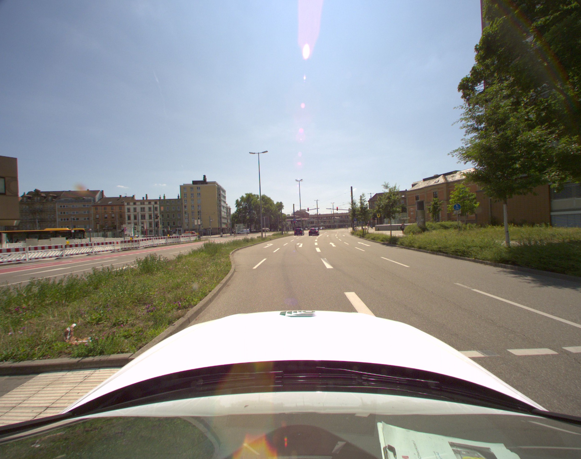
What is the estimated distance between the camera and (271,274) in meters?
7.50

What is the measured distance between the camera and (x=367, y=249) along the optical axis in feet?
48.9

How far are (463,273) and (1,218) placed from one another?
2861cm

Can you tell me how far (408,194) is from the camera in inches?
2576

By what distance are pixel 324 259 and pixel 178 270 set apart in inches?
253

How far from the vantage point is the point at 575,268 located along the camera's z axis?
229 inches

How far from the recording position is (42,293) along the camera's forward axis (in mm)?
4275

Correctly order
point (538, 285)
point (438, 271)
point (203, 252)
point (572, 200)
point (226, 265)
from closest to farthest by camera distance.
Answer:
point (538, 285) → point (438, 271) → point (226, 265) → point (203, 252) → point (572, 200)

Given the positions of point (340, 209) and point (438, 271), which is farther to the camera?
point (340, 209)

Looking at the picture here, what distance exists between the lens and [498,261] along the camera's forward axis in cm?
805

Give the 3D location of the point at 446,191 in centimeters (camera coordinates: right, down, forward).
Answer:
(3755, -909, 5382)

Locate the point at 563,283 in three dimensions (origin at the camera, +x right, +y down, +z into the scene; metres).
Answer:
(6.82, 1.38, 5.52)

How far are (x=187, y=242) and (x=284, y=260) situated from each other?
25449 millimetres

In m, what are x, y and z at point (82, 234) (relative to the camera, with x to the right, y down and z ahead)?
(-36.16, 1.03, 37.05)

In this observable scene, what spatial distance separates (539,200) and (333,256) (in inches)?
961

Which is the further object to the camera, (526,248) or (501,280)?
(526,248)

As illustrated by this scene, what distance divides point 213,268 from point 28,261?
16.0m

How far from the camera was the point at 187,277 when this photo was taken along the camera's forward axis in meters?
6.54

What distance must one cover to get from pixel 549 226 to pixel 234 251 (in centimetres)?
2501

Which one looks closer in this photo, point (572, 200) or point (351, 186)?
point (572, 200)

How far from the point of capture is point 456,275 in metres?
6.59

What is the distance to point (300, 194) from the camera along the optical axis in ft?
195

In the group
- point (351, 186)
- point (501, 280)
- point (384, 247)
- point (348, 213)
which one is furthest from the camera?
point (351, 186)
